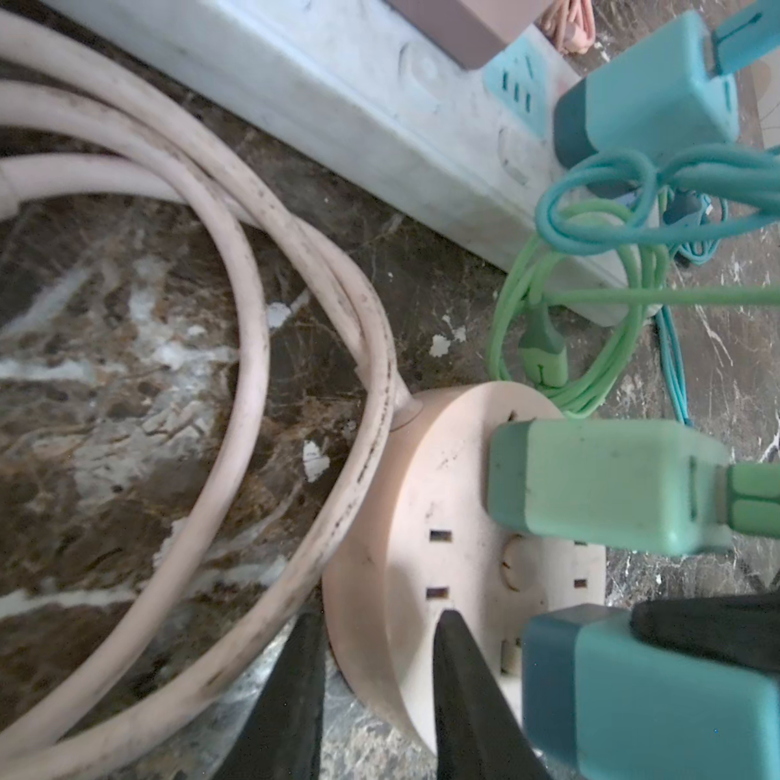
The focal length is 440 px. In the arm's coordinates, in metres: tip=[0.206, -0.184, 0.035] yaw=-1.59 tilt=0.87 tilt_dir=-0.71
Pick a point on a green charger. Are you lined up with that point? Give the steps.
Green charger: at (619, 483)
Spot straight below the gripper: (363, 637)
Gap right in the picture ≈ 0.036 m
Gap up in the picture ≈ 0.032 m
Picture right, in the arm's axes = (cos(yaw), sin(yaw)) = (cos(-1.59), sin(-1.59)) = (-0.019, -1.000)
Picture up, in the arm's axes = (-sin(yaw), cos(yaw)) = (1.000, -0.019)
Move = gap right × picture right + gap up × picture up = 0.036 × (-0.019, -1.000) + 0.032 × (1.000, -0.019) = (0.031, -0.037) m
New position = tip + move = (0.206, -0.184) + (0.031, -0.037) = (0.237, -0.221) m
Length of the move = √(0.031² + (-0.037)²) = 0.048 m
Lined up (within 0.02 m)? 0.048 ≥ 0.02, so no
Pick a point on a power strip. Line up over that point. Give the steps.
Power strip: at (328, 71)
Spot straight below the gripper: (363, 637)
Gap right in the picture ≈ -0.014 m
Gap up in the picture ≈ 0.121 m
Picture right, in the arm's axes = (cos(yaw), sin(yaw)) = (cos(-1.59), sin(-1.59)) = (-0.019, -1.000)
Picture up, in the arm's axes = (-sin(yaw), cos(yaw)) = (1.000, -0.019)
Move = gap right × picture right + gap up × picture up = -0.014 × (-0.019, -1.000) + 0.121 × (1.000, -0.019) = (0.121, 0.012) m
New position = tip + move = (0.206, -0.184) + (0.121, 0.012) = (0.327, -0.172) m
Length of the move = √(0.121² + 0.012²) = 0.122 m
Lined up before moving (within 0.02 m)? 0.122 ≥ 0.02, so no
